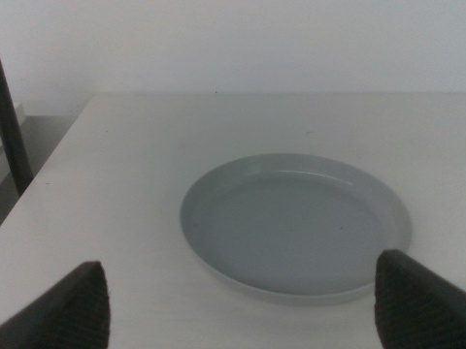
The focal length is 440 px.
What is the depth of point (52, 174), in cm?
45.6
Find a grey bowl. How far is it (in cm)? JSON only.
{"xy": [293, 219], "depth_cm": 38.6}
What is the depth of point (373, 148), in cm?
49.9
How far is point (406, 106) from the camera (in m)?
0.599
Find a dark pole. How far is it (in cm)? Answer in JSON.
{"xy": [9, 117], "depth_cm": 40.4}
